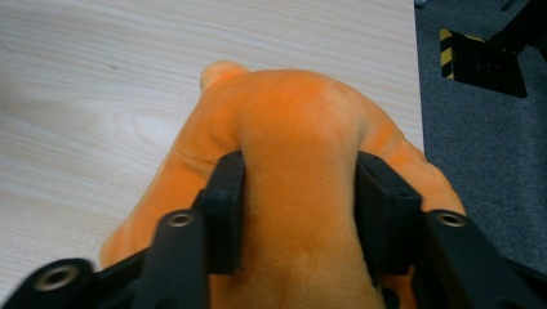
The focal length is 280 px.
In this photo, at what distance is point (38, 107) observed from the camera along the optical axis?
19.8cm

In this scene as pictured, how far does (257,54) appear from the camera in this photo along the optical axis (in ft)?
0.81

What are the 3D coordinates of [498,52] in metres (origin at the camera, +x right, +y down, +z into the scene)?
(0.979, -0.447, 1.200)

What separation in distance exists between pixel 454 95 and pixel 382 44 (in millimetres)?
1111

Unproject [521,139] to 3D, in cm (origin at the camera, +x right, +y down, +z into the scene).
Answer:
(98.2, -6.2, 109.2)

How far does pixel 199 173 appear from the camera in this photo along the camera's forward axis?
115mm

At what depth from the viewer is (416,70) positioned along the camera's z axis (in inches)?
10.20

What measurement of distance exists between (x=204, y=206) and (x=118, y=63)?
206 mm

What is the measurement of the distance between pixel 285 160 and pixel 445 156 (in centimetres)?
111.4

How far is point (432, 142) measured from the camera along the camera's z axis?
40.70 inches

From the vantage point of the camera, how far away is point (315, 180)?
84 mm

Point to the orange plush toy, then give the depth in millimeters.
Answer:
[299,129], 88 millimeters

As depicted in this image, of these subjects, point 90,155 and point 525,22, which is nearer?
point 90,155

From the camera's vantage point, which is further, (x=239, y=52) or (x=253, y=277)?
(x=239, y=52)

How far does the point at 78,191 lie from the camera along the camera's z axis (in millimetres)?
173

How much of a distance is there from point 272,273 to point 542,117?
1.57 m

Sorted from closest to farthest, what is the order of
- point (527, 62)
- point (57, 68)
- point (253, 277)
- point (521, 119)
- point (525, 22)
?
1. point (253, 277)
2. point (57, 68)
3. point (525, 22)
4. point (521, 119)
5. point (527, 62)

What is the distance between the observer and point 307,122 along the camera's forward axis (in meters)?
0.09
